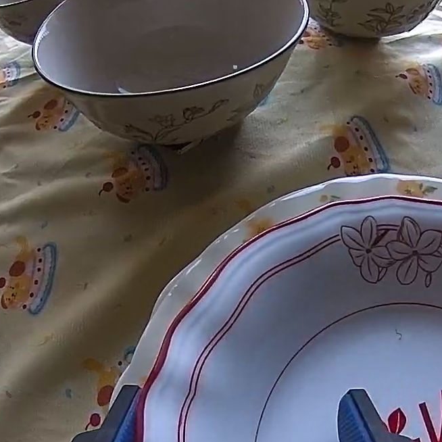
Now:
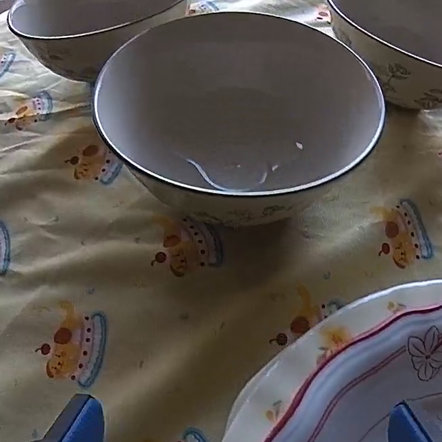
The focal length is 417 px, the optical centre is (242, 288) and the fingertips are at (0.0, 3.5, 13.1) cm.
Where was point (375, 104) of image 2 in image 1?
[299, 10]
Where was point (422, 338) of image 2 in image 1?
[358, 228]
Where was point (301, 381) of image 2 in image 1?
[215, 266]
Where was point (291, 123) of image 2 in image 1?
[225, 47]
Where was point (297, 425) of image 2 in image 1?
[210, 304]
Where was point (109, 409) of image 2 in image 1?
[53, 332]
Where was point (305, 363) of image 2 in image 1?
[228, 256]
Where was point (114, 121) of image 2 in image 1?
[56, 59]
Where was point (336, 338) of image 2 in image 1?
[260, 229]
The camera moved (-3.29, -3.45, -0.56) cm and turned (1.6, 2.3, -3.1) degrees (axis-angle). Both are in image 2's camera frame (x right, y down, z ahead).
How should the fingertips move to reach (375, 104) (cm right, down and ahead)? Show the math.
Same point in image 1: (299, 10)
Lens distortion: large, but it mostly cancels out here
With the camera's turn undone = (299, 10) rotated by (-1.6, -2.3, 3.1) degrees = (295, 31)
Shift in x = 295 - 375 = -80 px
Pixels from centre = 295 - 242 = 53 px
Depth = (focal length * move right - pixels from centre * move ahead) / shift = (417 * (-3.29) - 53 * (-0.56)) / (-80) = (-1371.93 - (-29.68)) / (-80) = -1342.25 / (-80) = 16.8 cm
Right of the camera: about 6.0 cm
Down from the camera: about -8.3 cm
From the fingertips = (right, down, depth) - fingertips = (6.0, -8.3, 16.8) - (0.0, 3.5, 13.1) = (6.0, -11.8, 3.7) cm
Between the fingers? no
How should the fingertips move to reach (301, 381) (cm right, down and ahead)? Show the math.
Same point in image 1: (215, 266)
Lens distortion: small
With the camera's turn undone = (215, 266) rotated by (-1.6, -2.3, 3.1) degrees = (199, 276)
Shift in y = 276 - 381 = -105 px
Pixels from centre = 276 - 288 = -12 px
Depth = (focal length * move down - pixels from centre * move ahead) / shift = (417 * (-3.45) - (-12) * (-0.56)) / (-105) = (-1438.65 - 6.72) / (-105) = -1445.37 / (-105) = 13.8 cm
Right of the camera = (x - centre x) * depth / focal length = (301 - 242) * 13.8 / 417 = 2.0 cm
Down from the camera = (y - centre y) * depth / focal length = (381 - 288) * 13.8 / 417 = 3.1 cm
From the fingertips = (right, down, depth) - fingertips = (2.0, 3.1, 13.8) - (0.0, 3.5, 13.1) = (2.0, -0.4, 0.7) cm
Between the fingers? maybe
